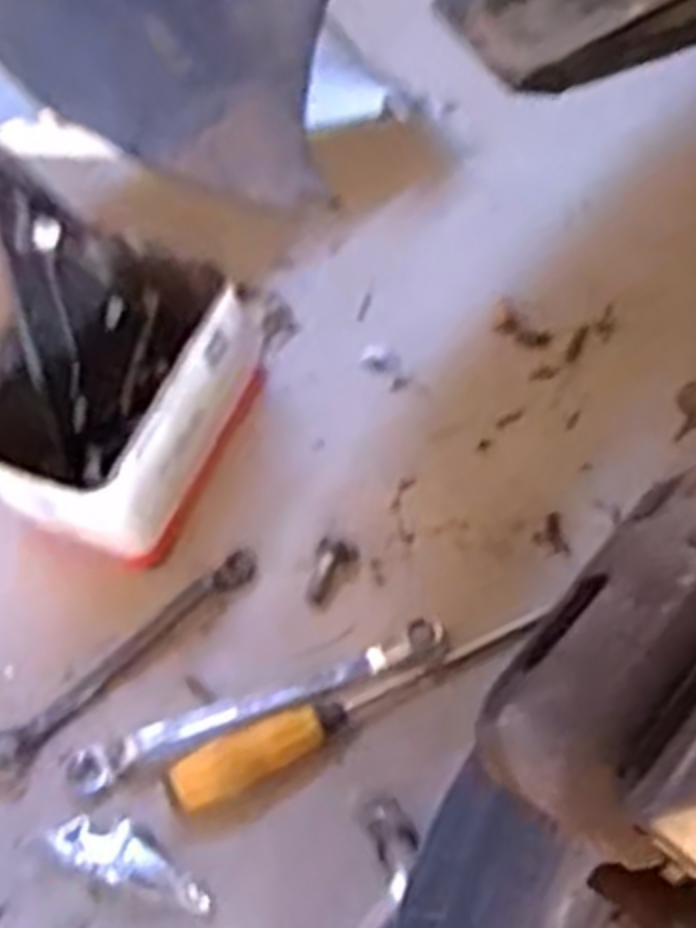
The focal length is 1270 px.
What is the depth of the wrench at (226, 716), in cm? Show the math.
Edges: (68, 781), (442, 626)
Real span across the line of sight ≈ 23.6 cm
Span in pixels = √((442 − 68)² + (781 − 626)²) = 405 px
Depth = focal length × real span / span in pixels = 1270 × 23.6 / 405 = 74.0 cm
